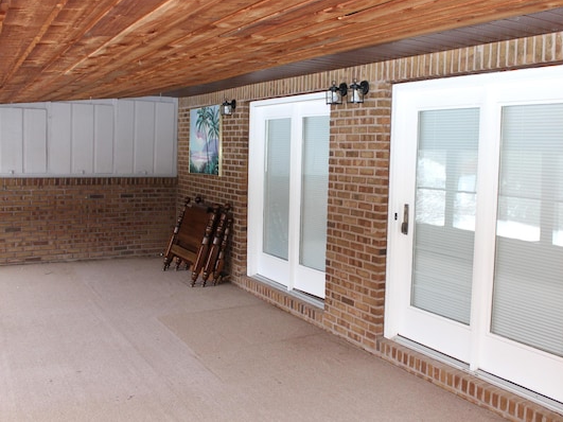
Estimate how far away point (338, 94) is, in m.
5.238
